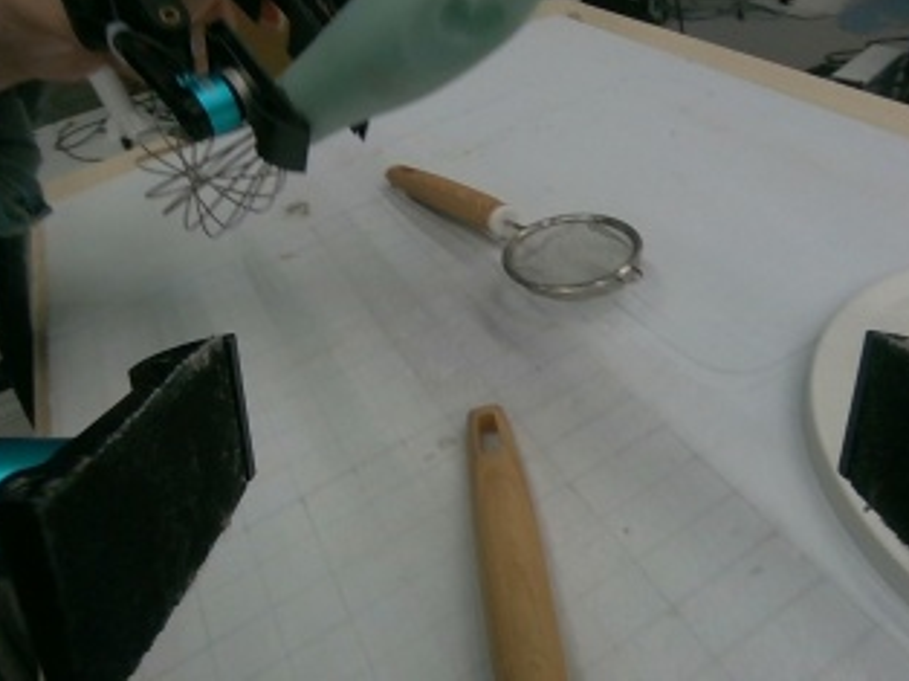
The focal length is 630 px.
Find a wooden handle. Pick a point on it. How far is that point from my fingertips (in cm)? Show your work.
Where the fingertips would meet: at (528, 379), depth: about 11.2 cm
Wooden handle: at (522, 624), depth: about 19.2 cm
Forward = object depth - fingertip depth = 19.2 - 11.2 = 8.0 cm
Right of the fingertips: about 0.5 cm
Down from the fingertips: about 8.1 cm
Distance = sqrt(forward^2 + right^2 + down^2) = sqrt(8.0^2 + 0.5^2 + 8.1^2) = 11.4 cm
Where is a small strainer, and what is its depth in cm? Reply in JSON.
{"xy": [568, 253], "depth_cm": 32.5}
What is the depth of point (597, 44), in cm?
56.4
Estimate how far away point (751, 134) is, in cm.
41.1
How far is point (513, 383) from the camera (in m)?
0.29
